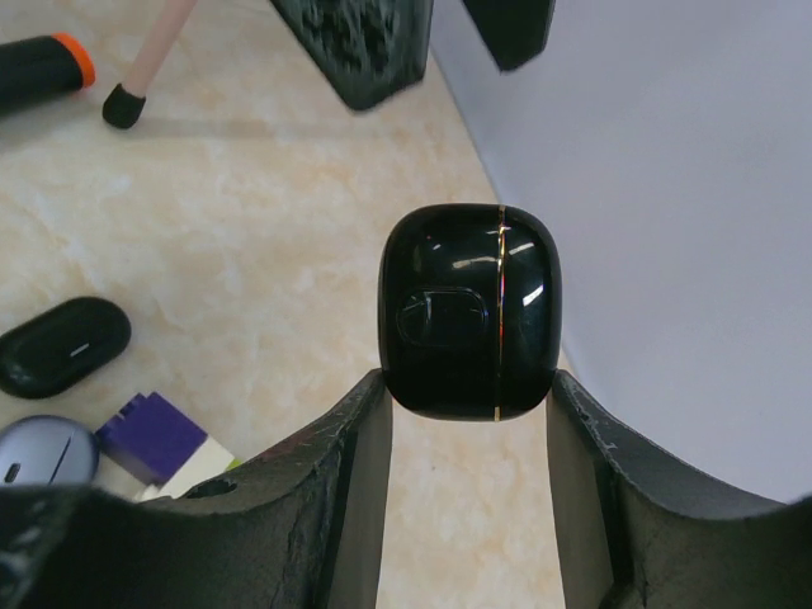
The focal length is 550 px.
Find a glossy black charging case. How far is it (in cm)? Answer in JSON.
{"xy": [470, 275], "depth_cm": 12.4}
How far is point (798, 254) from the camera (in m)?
0.512
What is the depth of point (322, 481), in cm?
7.8
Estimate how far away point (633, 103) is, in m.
0.571
